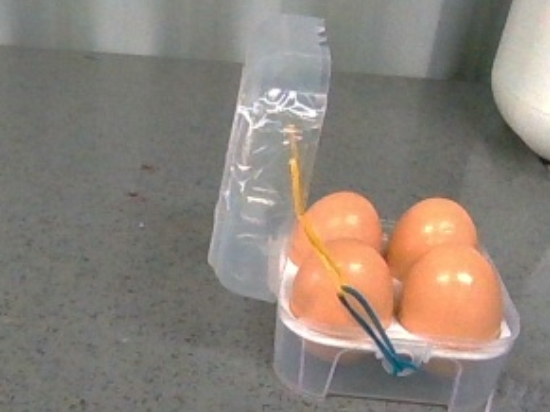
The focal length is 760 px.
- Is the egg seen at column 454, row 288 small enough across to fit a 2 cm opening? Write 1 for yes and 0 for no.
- 0
